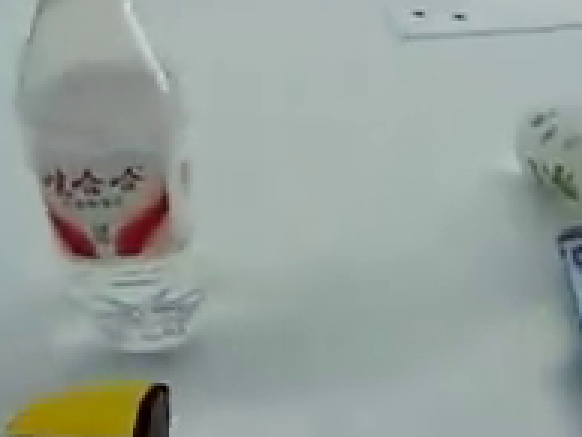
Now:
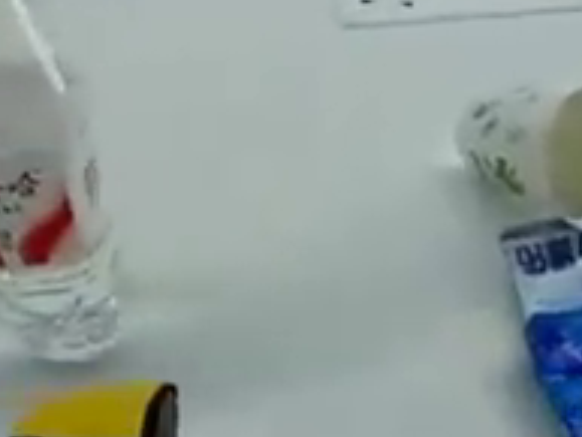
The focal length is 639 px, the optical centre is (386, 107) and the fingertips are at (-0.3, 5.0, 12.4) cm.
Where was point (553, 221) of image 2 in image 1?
out of view
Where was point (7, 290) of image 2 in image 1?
[92, 282]
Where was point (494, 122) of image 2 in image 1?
[551, 131]
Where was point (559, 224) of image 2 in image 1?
out of view
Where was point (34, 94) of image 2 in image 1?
[137, 94]
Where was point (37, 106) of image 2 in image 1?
[138, 106]
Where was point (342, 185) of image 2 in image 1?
[404, 189]
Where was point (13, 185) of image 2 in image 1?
[115, 179]
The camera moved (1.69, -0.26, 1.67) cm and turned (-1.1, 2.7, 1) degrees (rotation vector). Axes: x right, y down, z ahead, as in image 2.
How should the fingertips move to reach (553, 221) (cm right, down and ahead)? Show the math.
Same point in image 1: out of view, so can't triangulate
Estimated depth ≈ 29.0 cm
Right of the camera ≈ 7.8 cm
Down from the camera ≈ 5.4 cm
Offset = (right, down, depth) − fingertips = (7.8, 5.4, 29.0) − (-0.3, 5.0, 12.4) = (8.1, 0.4, 16.6) cm
Between the fingers? no
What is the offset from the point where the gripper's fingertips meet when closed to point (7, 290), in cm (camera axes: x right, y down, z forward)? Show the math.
Same point in image 1: (92, 282)
Lens distortion: too large to triangulate
Estimated depth ≈ 18.7 cm
Right of the camera ≈ -13.2 cm
Down from the camera ≈ 6.4 cm
Offset = (right, down, depth) − fingertips = (-13.2, 6.4, 18.7) − (-0.3, 5.0, 12.4) = (-12.9, 1.4, 6.3) cm
Between the fingers? no
